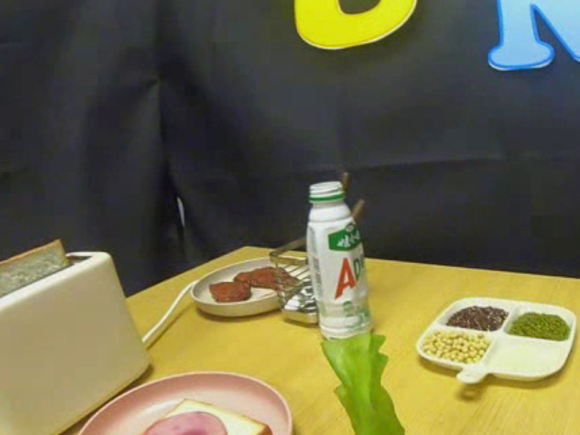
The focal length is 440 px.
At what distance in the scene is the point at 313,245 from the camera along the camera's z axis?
0.50 m

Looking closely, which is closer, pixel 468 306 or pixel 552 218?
pixel 468 306

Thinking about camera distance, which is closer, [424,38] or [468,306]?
[468,306]

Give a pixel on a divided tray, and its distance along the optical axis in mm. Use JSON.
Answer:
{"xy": [499, 338], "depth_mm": 417}

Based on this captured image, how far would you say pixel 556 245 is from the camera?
0.66m

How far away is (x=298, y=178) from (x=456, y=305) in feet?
1.73

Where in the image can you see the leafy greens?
(367,399)

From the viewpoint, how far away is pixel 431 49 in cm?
72.8

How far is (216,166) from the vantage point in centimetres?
110.9

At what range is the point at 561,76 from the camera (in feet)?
1.96

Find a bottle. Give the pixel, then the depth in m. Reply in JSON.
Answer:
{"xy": [339, 263], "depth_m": 0.492}

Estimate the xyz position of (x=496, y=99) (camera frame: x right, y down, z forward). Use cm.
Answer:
(33.3, -24.4, 67.7)

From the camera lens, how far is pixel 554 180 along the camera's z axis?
2.107ft

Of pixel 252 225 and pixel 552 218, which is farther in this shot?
pixel 252 225

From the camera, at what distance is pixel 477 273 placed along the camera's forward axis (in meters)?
0.68

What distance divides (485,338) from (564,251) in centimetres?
35.7

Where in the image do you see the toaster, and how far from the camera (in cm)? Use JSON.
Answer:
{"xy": [45, 348], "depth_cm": 39.5}

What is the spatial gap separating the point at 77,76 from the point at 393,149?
2.824 feet

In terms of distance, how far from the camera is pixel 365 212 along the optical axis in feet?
2.88

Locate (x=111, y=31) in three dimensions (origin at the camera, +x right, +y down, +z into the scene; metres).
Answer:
(-0.536, -0.604, 1.075)

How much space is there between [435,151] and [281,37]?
1.505ft
